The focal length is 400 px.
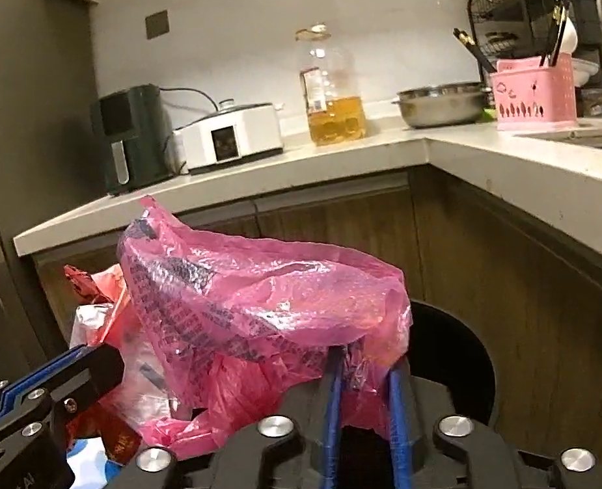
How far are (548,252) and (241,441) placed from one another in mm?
352

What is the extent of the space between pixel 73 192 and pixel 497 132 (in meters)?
1.163

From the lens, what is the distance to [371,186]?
0.734 metres

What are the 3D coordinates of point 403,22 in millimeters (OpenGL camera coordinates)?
(309, 733, -1120)

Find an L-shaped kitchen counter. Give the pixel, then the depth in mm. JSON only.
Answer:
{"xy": [598, 179], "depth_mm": 181}

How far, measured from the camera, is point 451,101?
37.50 inches

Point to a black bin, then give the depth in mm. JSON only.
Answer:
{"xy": [455, 355], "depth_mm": 240}

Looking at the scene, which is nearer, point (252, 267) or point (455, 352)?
point (252, 267)

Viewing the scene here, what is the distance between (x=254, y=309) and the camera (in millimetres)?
106

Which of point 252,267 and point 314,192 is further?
point 314,192

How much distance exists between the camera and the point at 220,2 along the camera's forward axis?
1146 millimetres

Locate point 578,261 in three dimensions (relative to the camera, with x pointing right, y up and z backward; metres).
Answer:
(0.227, -0.013, -0.270)

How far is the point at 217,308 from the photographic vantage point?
107 millimetres

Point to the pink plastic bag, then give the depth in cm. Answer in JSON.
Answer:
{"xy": [266, 309], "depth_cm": 10.5}

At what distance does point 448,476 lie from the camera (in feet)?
0.204

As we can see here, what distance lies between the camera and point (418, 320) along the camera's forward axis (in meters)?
0.272

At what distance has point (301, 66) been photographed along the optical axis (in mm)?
1014

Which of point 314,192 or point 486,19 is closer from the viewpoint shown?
point 314,192

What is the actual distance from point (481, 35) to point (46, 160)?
4.613 feet

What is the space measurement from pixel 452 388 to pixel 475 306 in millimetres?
418
